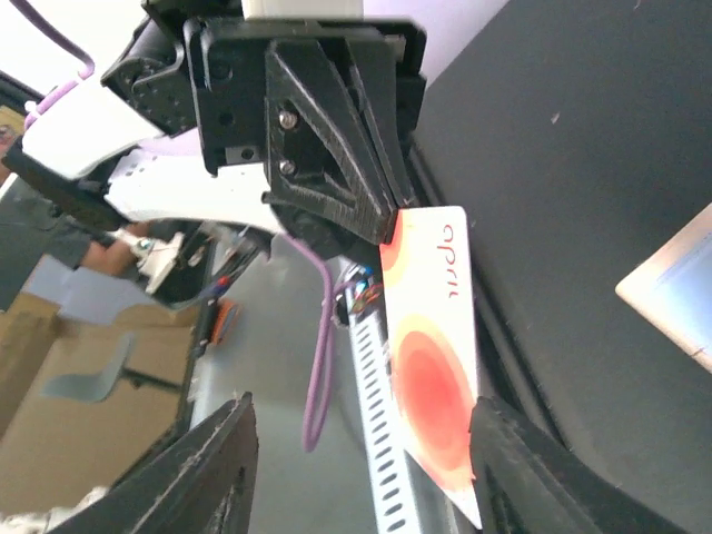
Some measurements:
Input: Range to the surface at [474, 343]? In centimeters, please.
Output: About 11 centimeters.
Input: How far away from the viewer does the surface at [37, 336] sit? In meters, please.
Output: About 3.02 meters.
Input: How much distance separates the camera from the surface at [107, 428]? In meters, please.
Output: About 2.60 meters.
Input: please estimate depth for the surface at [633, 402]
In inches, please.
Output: About 9 inches.
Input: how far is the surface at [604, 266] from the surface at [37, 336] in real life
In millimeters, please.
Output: About 3651 millimeters.
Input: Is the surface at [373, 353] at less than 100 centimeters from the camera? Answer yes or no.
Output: Yes.
